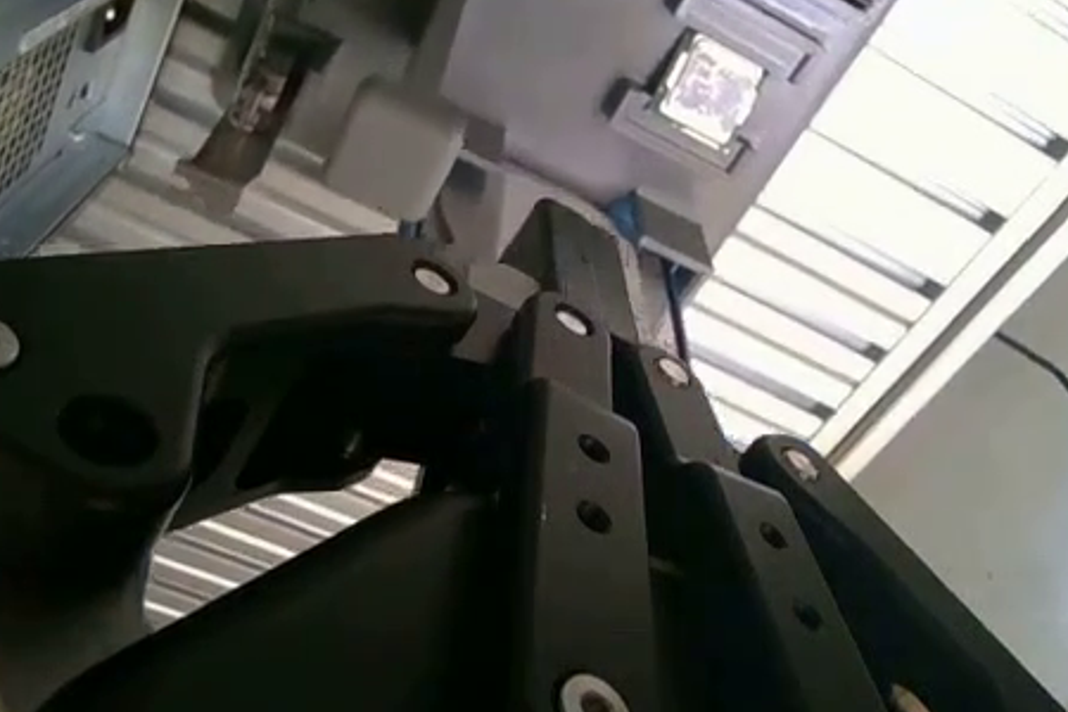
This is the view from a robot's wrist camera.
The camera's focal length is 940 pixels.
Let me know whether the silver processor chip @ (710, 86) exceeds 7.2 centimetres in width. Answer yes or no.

no

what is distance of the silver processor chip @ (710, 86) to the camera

35.5 centimetres

